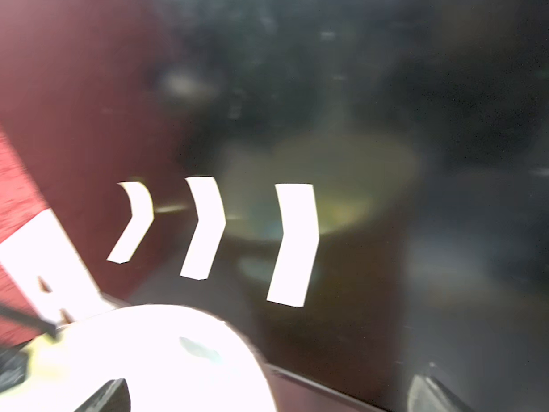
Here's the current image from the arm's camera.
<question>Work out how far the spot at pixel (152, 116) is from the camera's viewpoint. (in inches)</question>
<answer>The depth is 8.4 in.</answer>
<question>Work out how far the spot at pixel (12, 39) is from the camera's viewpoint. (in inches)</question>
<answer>The depth is 9.6 in.</answer>
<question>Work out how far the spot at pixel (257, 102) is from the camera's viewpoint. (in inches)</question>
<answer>The depth is 6.6 in.</answer>
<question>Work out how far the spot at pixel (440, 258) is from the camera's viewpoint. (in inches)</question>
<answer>The depth is 6.3 in.</answer>
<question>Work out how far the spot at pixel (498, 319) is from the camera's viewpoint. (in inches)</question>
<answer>The depth is 6.4 in.</answer>
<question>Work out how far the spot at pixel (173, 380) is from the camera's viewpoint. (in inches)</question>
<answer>The depth is 10.6 in.</answer>
